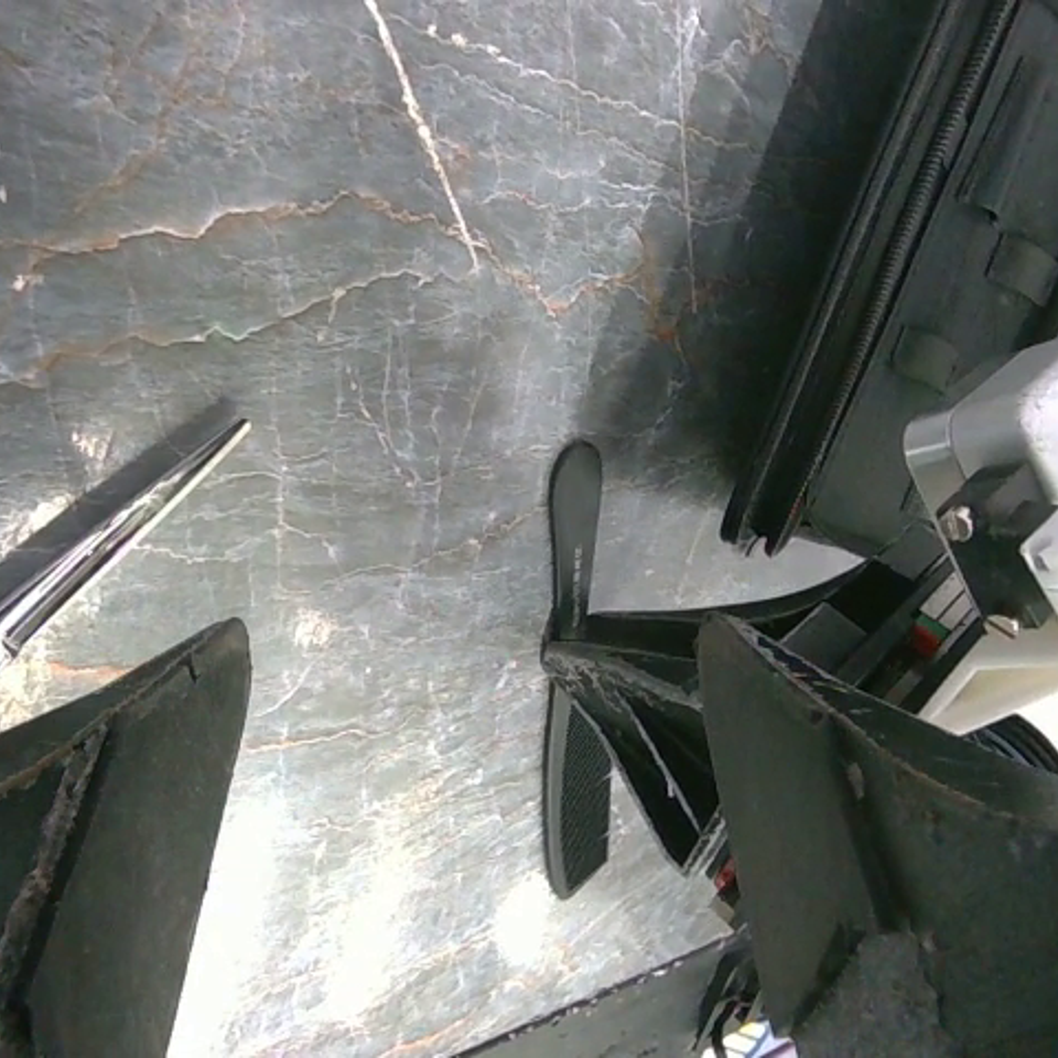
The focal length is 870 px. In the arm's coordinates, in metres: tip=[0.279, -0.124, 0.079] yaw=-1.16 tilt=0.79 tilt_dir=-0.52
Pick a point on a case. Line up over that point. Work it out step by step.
Case: pixel (995, 192)
Spot straight below the gripper: (278, 509)
Gap right in the picture ≈ 0.297 m
Gap up in the picture ≈ 0.057 m
Picture right, in the arm's axes = (cos(yaw), sin(yaw)) = (cos(-1.16), sin(-1.16)) = (0.399, -0.917)
Picture up, in the arm's axes = (-sin(yaw), cos(yaw)) = (0.917, 0.399)
Move = gap right · picture right + gap up · picture up = 0.297 · (0.399, -0.917) + 0.057 · (0.917, 0.399) = (0.171, -0.250) m
Goal = tip + move = (0.279, -0.124) + (0.171, -0.250) = (0.450, -0.374) m
Distance to move = √(0.171² + (-0.250)²) = 0.303 m
Lined up already (within 0.02 m)? 0.303 ≥ 0.02, so no
